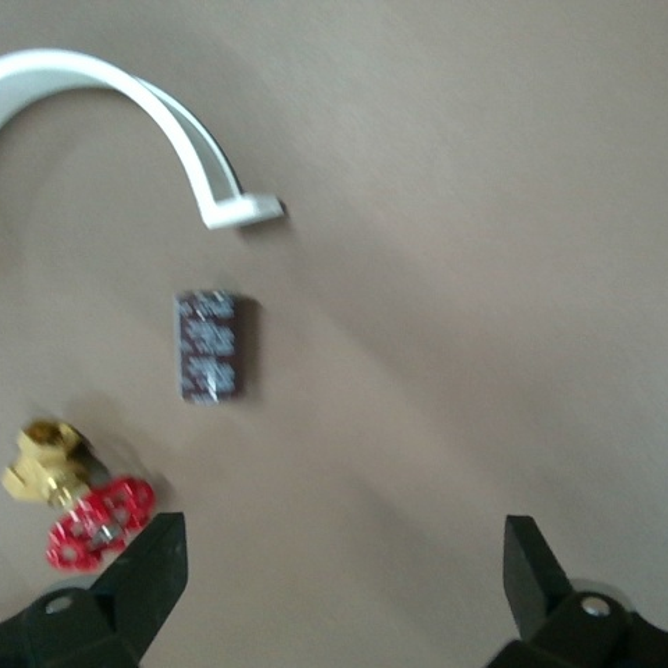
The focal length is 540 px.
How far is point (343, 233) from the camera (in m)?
0.239
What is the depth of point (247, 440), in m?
0.266
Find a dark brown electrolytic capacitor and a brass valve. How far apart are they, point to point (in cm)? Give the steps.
Dark brown electrolytic capacitor: pixel (209, 313), depth ≈ 22.9 cm
Brass valve: pixel (48, 476), depth ≈ 26.1 cm
Offset across the image ≈ 11.9 cm
Depth offset = 26.1 - 22.9 = 3.2 cm
Straight-line distance = √(offset across the image² + depth offset²) = √(11.9² + 3.2²) = 12.3 cm
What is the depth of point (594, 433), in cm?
23.5
